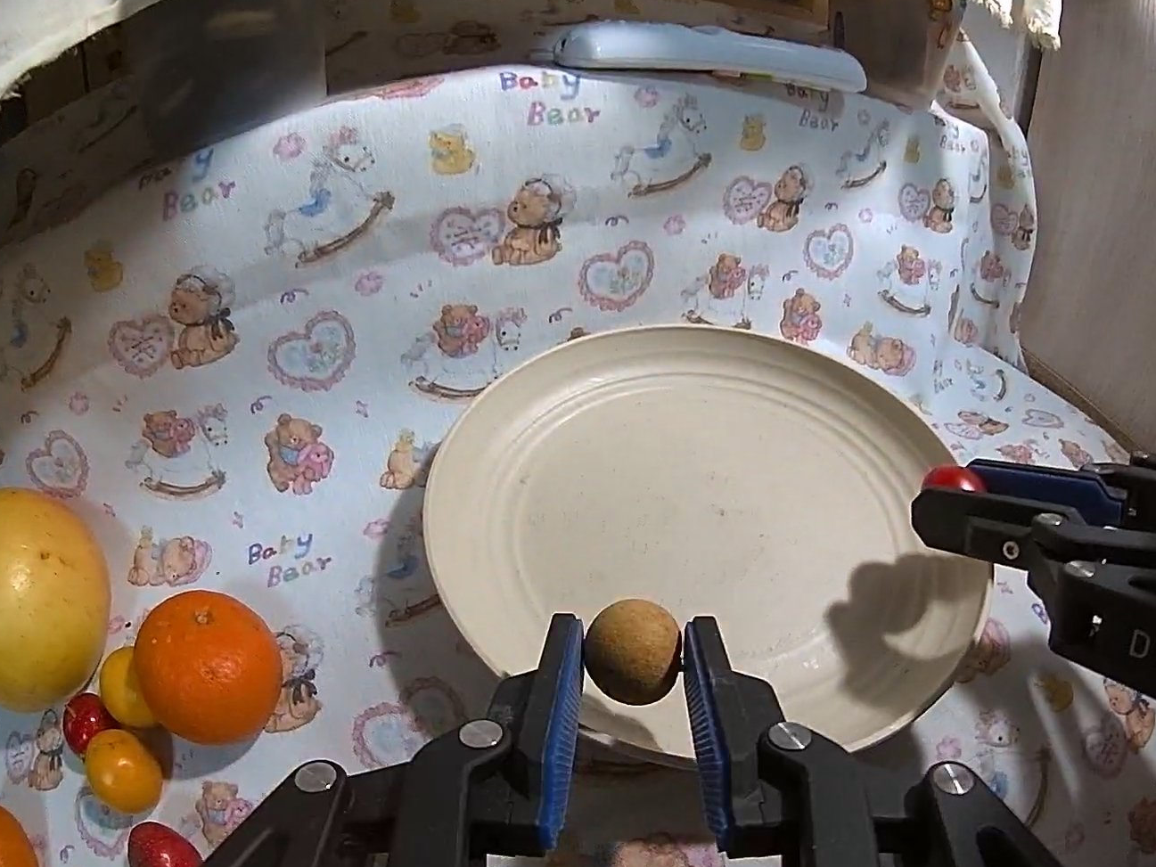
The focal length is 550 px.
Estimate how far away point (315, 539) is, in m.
0.186
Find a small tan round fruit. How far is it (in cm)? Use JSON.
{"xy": [632, 650], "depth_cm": 10.8}
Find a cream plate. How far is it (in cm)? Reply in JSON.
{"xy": [701, 430], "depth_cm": 22.2}
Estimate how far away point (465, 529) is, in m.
0.172
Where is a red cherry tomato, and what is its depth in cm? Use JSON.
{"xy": [953, 479], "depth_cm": 14.5}
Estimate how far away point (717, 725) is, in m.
0.079
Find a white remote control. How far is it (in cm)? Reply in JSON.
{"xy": [710, 56], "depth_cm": 16.3}
